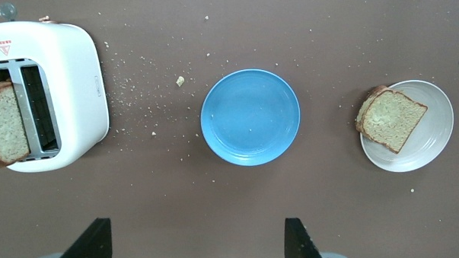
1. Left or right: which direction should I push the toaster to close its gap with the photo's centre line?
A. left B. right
B. right
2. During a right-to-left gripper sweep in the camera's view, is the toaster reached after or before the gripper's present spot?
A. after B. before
A. after
